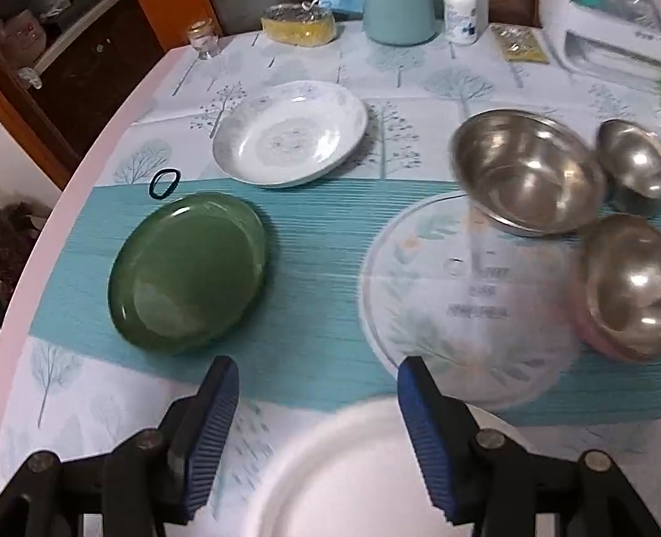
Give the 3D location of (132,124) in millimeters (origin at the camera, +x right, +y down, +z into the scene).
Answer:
(-317, -231, 524)

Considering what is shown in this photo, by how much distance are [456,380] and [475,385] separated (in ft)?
0.051

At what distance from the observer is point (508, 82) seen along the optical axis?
1.395ft

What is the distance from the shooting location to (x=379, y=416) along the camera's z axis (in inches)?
9.81

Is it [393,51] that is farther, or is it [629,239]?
[393,51]

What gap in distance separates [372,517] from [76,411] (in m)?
0.295

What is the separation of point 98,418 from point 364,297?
276mm

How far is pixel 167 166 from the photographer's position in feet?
1.470

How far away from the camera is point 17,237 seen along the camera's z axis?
1050mm

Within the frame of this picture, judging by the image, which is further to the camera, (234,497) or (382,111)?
(382,111)

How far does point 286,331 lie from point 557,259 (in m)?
0.248

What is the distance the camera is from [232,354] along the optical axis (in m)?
0.310

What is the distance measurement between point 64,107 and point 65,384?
122.2cm

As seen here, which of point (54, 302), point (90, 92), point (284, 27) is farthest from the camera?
point (90, 92)

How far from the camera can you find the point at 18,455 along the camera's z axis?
0.282 m

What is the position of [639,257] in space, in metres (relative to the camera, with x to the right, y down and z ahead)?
(0.248, -0.008, 0.233)

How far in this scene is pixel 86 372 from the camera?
1.058 feet

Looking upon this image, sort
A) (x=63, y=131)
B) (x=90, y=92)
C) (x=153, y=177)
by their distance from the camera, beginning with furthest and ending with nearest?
(x=90, y=92) → (x=63, y=131) → (x=153, y=177)

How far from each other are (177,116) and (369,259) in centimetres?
37.9

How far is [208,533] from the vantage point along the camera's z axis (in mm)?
237

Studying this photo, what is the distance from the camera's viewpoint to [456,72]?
0.449 meters

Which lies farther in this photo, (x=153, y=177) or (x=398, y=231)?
(x=153, y=177)

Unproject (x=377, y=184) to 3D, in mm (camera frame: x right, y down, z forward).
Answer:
(47, -83, 373)
